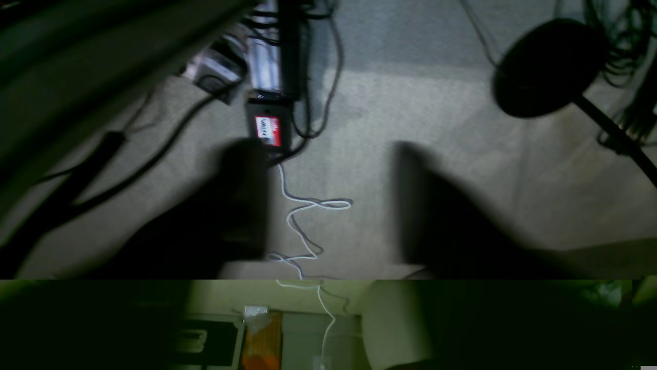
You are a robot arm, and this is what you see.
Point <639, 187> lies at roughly 81 centimeters from the camera.
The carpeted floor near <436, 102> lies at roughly 64 centimeters from the camera.
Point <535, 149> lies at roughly 72 centimeters from the camera.
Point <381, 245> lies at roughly 98 centimeters from the camera.
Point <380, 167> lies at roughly 77 centimeters from the camera.
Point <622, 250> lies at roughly 98 centimeters from the camera.
